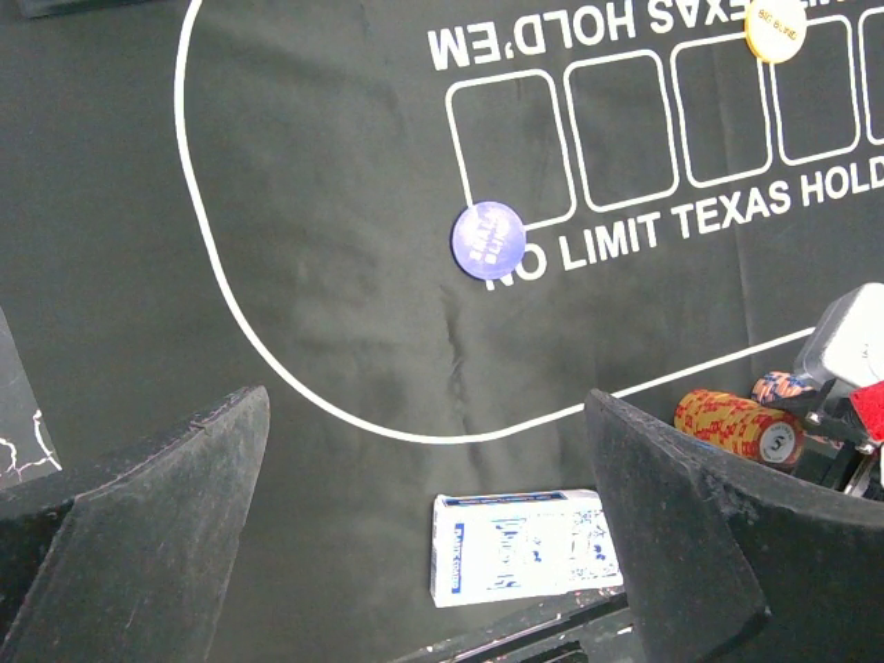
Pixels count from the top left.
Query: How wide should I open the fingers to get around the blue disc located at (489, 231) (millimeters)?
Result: About 47 mm across.
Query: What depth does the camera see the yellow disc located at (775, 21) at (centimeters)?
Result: 36.5 cm from the camera.
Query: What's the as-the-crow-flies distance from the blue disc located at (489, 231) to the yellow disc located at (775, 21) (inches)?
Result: Around 9.9 in.
